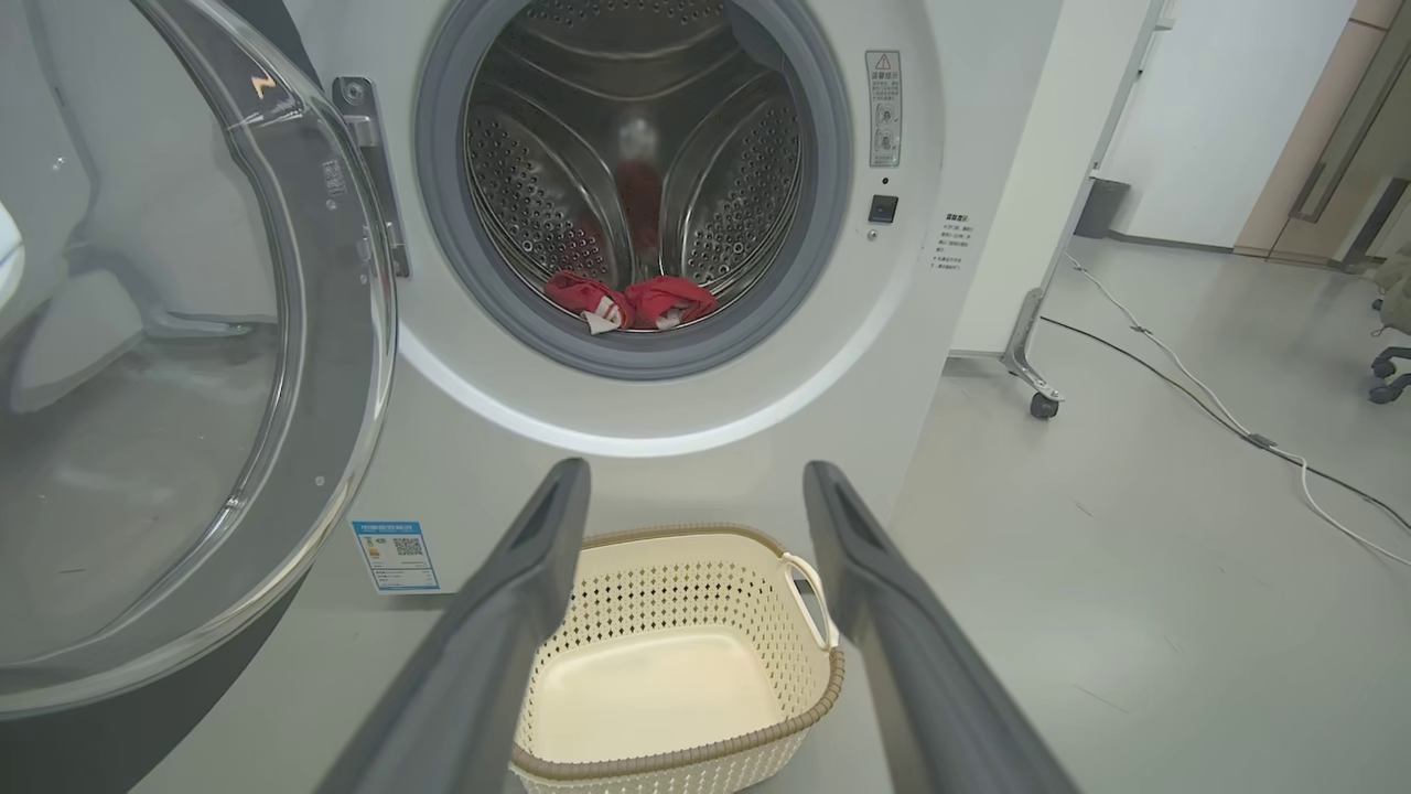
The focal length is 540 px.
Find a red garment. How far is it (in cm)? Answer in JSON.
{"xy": [580, 293], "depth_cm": 50.7}
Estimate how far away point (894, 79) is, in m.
0.374
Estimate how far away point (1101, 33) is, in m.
0.855
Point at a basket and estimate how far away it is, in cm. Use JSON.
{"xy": [688, 665], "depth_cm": 54.3}
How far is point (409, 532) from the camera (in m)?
0.514
